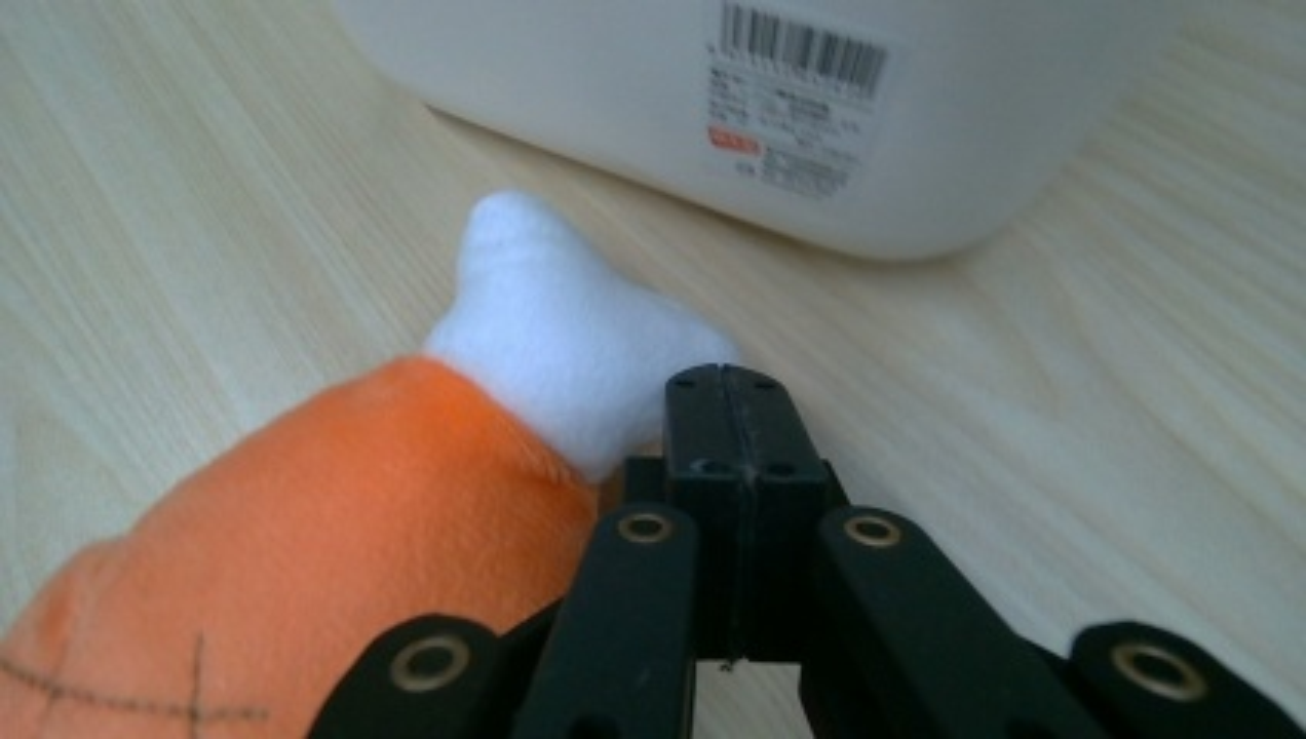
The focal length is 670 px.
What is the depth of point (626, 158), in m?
0.14
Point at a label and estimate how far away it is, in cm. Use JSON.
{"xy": [796, 72], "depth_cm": 10.1}
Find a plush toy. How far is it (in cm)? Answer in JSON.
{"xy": [395, 509], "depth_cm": 8.4}
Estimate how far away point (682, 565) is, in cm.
6.5
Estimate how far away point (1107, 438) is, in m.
0.13
